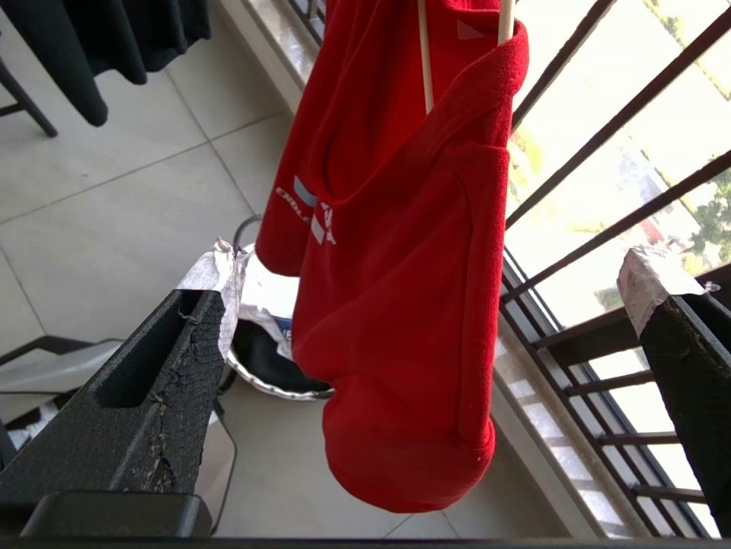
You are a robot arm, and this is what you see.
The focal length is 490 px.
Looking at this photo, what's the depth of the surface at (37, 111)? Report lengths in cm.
Approximately 135.6 centimeters.
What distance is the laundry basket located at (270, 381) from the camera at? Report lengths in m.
Roughly 1.003 meters from the viewpoint.
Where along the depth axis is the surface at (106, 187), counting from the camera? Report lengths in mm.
Somewhere near 1430 millimeters.
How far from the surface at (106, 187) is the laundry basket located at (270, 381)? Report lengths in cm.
Straight line: 82.5 centimeters.
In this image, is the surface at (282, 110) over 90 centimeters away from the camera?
Yes
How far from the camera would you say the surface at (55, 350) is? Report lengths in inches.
The camera is 42.5 inches from the surface at (55, 350).
